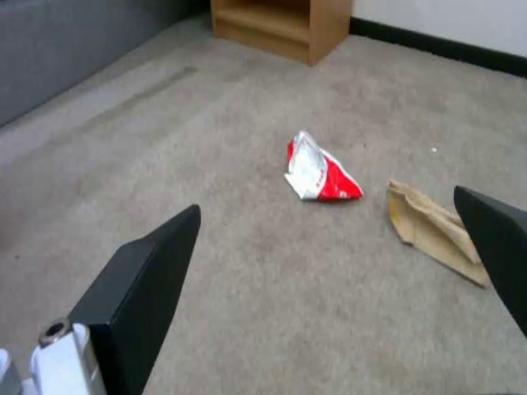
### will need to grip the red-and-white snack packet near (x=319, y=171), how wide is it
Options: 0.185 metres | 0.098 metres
0.098 metres

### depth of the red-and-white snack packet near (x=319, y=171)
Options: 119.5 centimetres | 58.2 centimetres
58.2 centimetres

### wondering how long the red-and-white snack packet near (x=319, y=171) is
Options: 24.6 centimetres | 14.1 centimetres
14.1 centimetres

